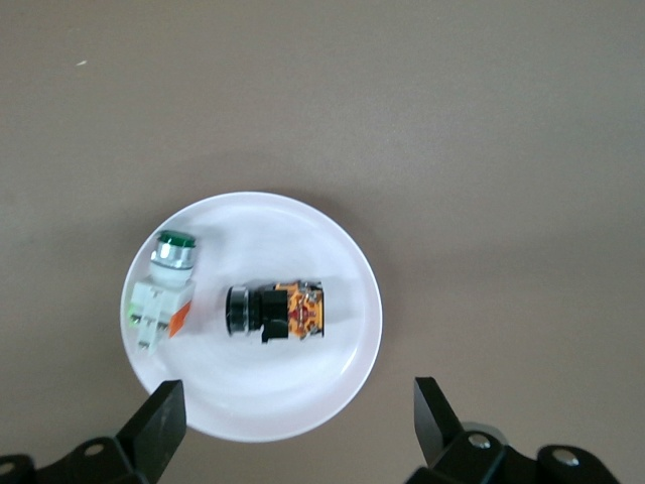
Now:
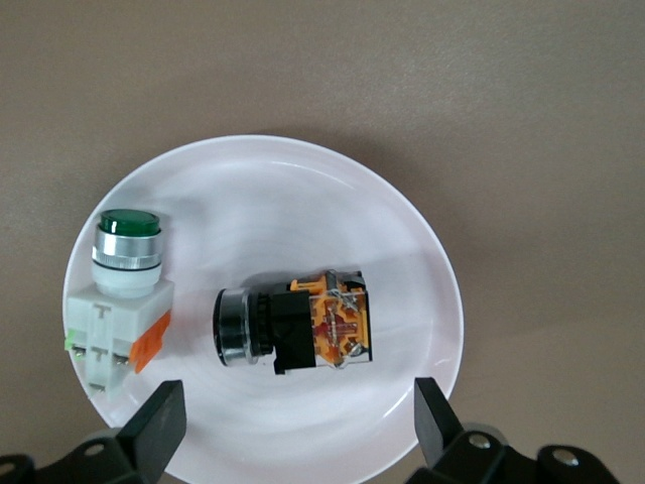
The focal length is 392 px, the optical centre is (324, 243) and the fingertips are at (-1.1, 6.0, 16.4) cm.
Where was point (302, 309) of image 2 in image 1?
[282, 300]
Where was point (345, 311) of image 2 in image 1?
[309, 303]
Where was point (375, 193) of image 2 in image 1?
[332, 233]
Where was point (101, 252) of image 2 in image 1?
[158, 255]
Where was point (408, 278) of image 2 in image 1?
[350, 287]
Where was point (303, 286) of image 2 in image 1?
[284, 287]
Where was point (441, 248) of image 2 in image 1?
[371, 271]
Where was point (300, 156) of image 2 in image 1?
[287, 206]
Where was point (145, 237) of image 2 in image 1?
[187, 248]
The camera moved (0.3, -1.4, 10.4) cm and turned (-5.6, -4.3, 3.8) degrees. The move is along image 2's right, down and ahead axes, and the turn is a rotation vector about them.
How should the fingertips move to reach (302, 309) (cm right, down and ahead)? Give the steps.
In image 1: (282, 300)
Lens distortion: small
Without the rotation = (282, 300) rotated by (5.6, 4.3, -3.8) degrees = (314, 263)
Disparity in y = 263 - 309 = -46 px
Pixels from centre = 263 - 243 = 20 px
Depth = (focal length * move down - pixels from centre * move ahead) / disparity = (392 * (-1.4) - 20 * 10.4) / (-46) = (-548.8 - 208) / (-46) = -756.8 / (-46) = 16.5 cm
Right of the camera = (x - centre x) * depth / focal length = (302 - 324) * 16.5 / 392 = -0.9 cm
Down from the camera = (y - centre y) * depth / focal length = (309 - 243) * 16.5 / 392 = 2.8 cm
Offset = (right, down, depth) - fingertips = (-0.9, 2.8, 16.5) - (-1.1, 6.0, 16.4) = (0.2, -3.2, 0.1) cm
Would closing now pinch that exact spot? no
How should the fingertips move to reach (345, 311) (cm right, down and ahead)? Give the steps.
In image 1: (309, 303)
Lens distortion: small
Without the rotation = (309, 303) rotated by (5.6, 4.3, -3.8) degrees = (341, 264)
Disparity in y = 264 - 311 = -47 px
Pixels from centre = 264 - 243 = 21 px
Depth = (focal length * move down - pixels from centre * move ahead) / disparity = (392 * (-1.4) - 21 * 10.4) / (-47) = (-548.8 - 218.4) / (-47) = -767.2 / (-47) = 16.3 cm
Right of the camera = (x - centre x) * depth / focal length = (345 - 324) * 16.3 / 392 = 0.9 cm
Down from the camera = (y - centre y) * depth / focal length = (311 - 243) * 16.3 / 392 = 2.8 cm
Offset = (right, down, depth) - fingertips = (0.9, 2.8, 16.3) - (-1.1, 6.0, 16.4) = (2.0, -3.2, -0.1) cm
Would closing now pinch that exact spot? no
